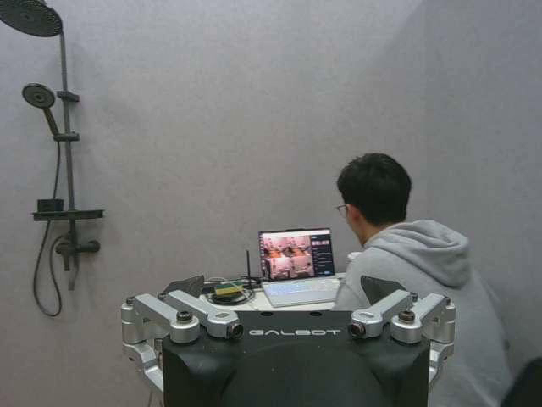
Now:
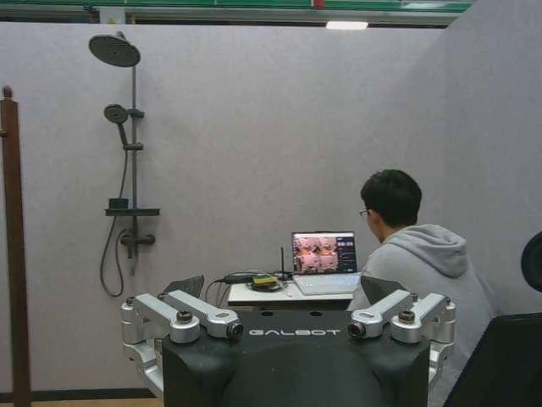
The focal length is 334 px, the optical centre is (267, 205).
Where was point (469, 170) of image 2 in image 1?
[456, 156]
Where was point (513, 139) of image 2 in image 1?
[507, 117]
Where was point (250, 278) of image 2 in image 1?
[211, 288]
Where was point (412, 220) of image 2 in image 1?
[401, 216]
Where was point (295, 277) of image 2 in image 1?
[263, 284]
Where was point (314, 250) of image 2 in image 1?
[285, 251]
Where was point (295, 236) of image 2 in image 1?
[263, 237]
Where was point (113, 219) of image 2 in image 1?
[46, 224]
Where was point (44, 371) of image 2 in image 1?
out of view
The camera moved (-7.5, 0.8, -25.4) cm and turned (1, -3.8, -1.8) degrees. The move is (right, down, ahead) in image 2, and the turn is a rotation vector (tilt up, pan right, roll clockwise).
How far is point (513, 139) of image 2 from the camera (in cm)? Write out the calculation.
Match in image 1: (507, 117)
Lens distortion: small
With the camera's turn undone = (507, 117) rotated by (-1, 3.8, 1.8) degrees = (544, 127)
Disparity in x = 544 - 513 = 31 px
Pixels from centre = 544 - 267 = 277 px
Depth = (focal length · move right - pixels from centre · move ahead) / disparity = (334 · (-7.5) - 277 · (-25.4)) / 31 = (-2505 - (-7035.8)) / 31 = 4530.8 / 31 = 146.2 cm
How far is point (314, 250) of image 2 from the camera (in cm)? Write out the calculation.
Match in image 1: (285, 251)
Lens distortion: small
With the camera's turn undone = (285, 251) rotated by (-1, 3.8, 1.8) degrees = (306, 258)
Disparity in x = 306 - 314 = -8 px, too small to triangulate
Depth by eye ≈ 178.0 cm
